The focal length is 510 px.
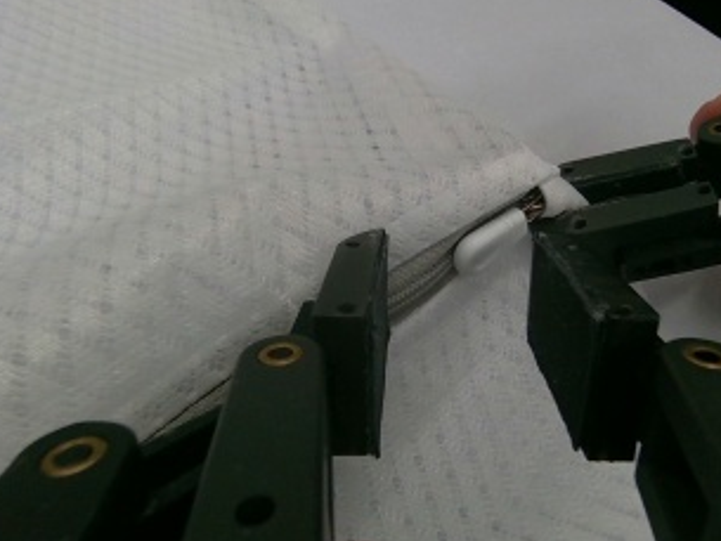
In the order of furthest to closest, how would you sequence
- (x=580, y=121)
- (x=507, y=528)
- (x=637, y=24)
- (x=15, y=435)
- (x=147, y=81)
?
1. (x=637, y=24)
2. (x=580, y=121)
3. (x=147, y=81)
4. (x=507, y=528)
5. (x=15, y=435)

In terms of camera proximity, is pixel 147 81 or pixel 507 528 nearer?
pixel 507 528

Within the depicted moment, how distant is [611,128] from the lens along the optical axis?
0.211 m

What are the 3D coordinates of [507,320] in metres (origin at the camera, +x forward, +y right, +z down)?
(0.135, 0.040, 0.013)

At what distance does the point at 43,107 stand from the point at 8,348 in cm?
8.6

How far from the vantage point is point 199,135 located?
0.518 ft

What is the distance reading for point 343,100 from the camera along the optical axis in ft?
0.576

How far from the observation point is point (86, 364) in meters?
0.102

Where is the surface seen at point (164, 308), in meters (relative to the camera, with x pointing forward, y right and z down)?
(0.110, -0.040, 0.008)

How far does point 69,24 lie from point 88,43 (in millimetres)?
11

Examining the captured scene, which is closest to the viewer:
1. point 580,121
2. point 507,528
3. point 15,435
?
point 15,435

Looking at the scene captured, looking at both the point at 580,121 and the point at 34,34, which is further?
the point at 580,121

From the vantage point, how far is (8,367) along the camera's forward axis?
0.099 m

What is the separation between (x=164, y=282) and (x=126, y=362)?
1.8 cm

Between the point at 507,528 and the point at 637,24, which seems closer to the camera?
the point at 507,528

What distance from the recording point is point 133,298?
110mm

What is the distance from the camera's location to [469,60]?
216mm

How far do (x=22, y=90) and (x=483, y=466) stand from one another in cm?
16.5

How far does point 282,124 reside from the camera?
0.546 ft

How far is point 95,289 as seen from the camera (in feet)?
0.361

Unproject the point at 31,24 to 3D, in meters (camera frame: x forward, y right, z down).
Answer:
(0.173, -0.104, -0.078)

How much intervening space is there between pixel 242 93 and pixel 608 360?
149 millimetres

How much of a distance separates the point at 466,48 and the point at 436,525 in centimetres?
19.1
